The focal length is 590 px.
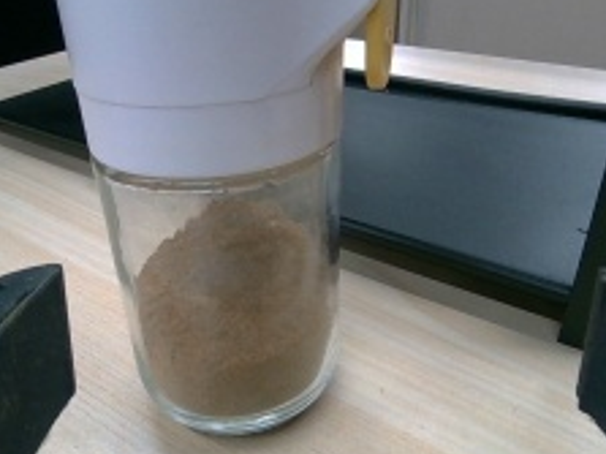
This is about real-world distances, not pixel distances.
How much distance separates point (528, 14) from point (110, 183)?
5.068 ft

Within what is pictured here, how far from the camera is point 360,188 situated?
1.026 feet

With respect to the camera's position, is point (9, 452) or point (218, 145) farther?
point (218, 145)

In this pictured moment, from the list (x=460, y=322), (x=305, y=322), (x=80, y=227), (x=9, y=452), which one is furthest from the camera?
(x=80, y=227)

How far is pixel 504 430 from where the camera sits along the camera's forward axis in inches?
7.27

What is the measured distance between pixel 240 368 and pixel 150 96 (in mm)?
79

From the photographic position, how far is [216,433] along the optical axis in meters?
0.18

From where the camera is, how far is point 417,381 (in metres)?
0.20

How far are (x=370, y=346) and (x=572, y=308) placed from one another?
7.1cm

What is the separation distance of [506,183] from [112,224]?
0.22 meters

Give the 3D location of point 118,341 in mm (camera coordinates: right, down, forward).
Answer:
(-73, 45, 228)

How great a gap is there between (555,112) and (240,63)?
0.31m

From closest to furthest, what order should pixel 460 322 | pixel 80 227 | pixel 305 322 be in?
pixel 305 322, pixel 460 322, pixel 80 227

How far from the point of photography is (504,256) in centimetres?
25.3

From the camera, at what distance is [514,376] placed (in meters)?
0.20

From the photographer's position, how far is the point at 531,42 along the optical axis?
4.952ft

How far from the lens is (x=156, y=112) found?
12.9 centimetres

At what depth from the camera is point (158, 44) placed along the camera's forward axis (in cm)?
12.2

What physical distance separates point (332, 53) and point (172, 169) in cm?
4.6

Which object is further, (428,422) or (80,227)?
(80,227)

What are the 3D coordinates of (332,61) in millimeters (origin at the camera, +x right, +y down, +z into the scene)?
(7, -39, 142)

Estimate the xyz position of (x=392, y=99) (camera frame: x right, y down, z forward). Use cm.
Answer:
(6.1, -8.8, 41.7)

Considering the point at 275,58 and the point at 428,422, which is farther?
the point at 428,422
